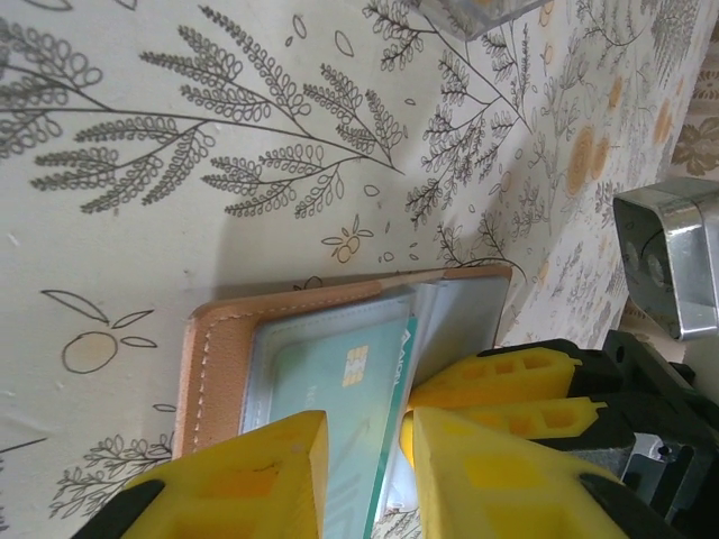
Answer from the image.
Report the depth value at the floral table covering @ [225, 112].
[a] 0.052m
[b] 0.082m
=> [b] 0.082m
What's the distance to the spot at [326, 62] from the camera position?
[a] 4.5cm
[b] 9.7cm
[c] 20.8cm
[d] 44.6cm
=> [b] 9.7cm
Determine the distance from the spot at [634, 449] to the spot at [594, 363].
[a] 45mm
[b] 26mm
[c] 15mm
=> [a] 45mm
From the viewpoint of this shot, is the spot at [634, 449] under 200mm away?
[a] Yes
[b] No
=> [a] Yes
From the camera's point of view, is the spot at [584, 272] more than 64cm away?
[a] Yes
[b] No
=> [b] No
